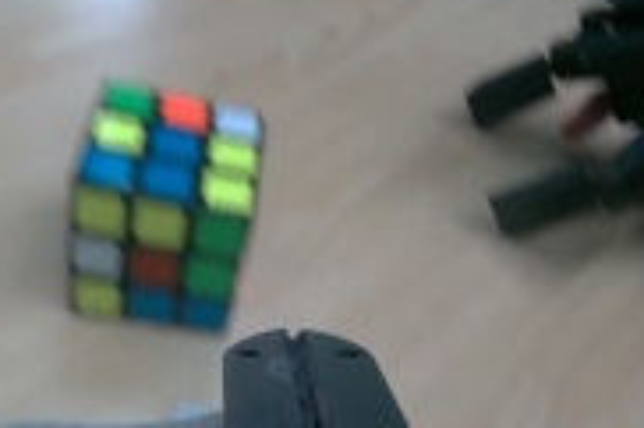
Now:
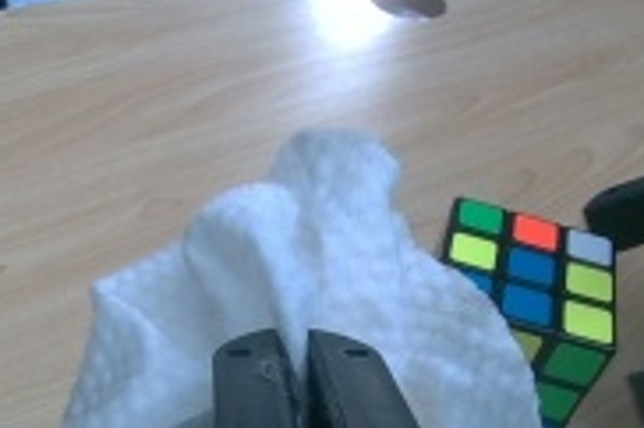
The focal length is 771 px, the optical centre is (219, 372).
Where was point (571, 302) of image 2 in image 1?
[213, 178]
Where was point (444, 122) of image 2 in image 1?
[138, 28]
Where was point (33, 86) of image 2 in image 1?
out of view
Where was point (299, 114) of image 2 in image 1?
out of view
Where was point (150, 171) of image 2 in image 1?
out of view
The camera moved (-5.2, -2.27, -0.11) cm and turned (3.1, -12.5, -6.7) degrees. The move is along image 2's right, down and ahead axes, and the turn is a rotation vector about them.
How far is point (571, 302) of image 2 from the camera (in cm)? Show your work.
In image 1: (213, 178)
Lens distortion: small
Corrected for the turn = (213, 178) rotated by (-3.1, 12.5, 6.7) degrees = (403, 228)
Disparity in x = 403 − 571 = -168 px
Pixels from centre = 403 − 219 = 184 px
Depth = (focal length × move right − pixels from centre × move ahead) / disparity = (771 × (-5.2) − 184 × (-0.11)) / (-168) = (-4009.2 − (-20.24)) / (-168) = -3988.96 / (-168) = 23.7 cm
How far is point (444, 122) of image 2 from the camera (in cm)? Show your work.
In image 1: (138, 28)
Lens distortion: small
Corrected for the turn = (138, 28) rotated by (-3.1, 12.5, 6.7) degrees = (344, 78)
Disparity in x = 344 − 444 = -100 px
Pixels from centre = 344 − 219 = 125 px
Depth = (focal length × move right − pixels from centre × move ahead) / disparity = (771 × (-5.2) − 125 × (-0.11)) / (-100) = (-4009.2 − (-13.75)) / (-100) = -3995.45 / (-100) = 40.0 cm
